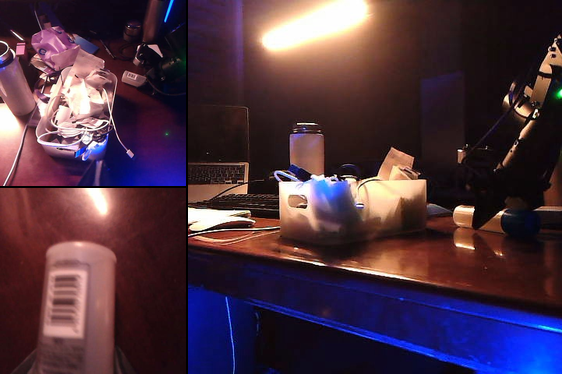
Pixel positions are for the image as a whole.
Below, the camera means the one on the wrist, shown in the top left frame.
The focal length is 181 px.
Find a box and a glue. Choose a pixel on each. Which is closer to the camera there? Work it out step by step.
Box: at (114, 84), depth ≈ 49.9 cm
Glue: at (132, 77), depth ≈ 57.3 cm
Compare the depths: 49.9 < 57.3
Closer to the camera: box
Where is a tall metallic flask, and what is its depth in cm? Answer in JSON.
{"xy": [155, 18], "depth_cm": 64.5}
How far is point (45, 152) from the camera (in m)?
0.437
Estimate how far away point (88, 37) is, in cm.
71.4
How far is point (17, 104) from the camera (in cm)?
45.4
